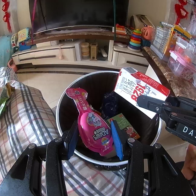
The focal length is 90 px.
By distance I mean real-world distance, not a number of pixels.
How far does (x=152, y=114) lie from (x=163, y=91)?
3.8 centimetres

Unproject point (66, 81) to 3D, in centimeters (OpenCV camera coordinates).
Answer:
(-34.1, -17.6, 95.9)

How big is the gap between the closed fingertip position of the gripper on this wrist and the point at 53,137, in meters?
0.084

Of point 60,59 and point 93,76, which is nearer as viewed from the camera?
point 93,76

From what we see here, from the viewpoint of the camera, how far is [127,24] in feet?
2.655

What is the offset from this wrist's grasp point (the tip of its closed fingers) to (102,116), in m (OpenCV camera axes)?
(0.018, 0.015, 0.132)

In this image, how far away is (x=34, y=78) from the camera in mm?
992

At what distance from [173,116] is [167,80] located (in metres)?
0.401

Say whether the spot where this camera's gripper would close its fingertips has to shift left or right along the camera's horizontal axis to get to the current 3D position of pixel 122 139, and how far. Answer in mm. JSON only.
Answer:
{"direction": "right", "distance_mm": 29}

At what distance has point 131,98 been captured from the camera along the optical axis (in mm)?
142

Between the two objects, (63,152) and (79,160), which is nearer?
(63,152)

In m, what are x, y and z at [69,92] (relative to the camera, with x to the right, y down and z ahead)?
(-0.042, -0.008, 0.132)

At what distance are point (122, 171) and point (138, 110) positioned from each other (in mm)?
151

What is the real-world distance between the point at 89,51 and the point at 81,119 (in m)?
1.013

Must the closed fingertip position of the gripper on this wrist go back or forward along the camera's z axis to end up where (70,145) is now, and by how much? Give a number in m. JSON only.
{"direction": "back", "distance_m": 0.057}

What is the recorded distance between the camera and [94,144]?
0.310 ft

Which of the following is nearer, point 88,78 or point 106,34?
point 88,78

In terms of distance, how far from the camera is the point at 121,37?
0.748 meters

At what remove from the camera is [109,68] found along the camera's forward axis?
102.3 cm

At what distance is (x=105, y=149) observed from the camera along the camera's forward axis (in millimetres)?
100

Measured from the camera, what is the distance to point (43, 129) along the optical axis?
0.148 metres

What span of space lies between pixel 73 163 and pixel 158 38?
28.77 inches

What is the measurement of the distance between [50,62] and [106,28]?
31.49 inches

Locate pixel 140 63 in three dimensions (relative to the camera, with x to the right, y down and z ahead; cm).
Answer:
(45.3, -37.3, 88.0)

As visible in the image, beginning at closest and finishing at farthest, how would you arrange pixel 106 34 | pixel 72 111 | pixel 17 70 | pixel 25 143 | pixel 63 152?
pixel 63 152
pixel 25 143
pixel 72 111
pixel 106 34
pixel 17 70

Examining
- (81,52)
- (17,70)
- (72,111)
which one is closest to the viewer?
(72,111)

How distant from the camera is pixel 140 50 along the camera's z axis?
0.804 m
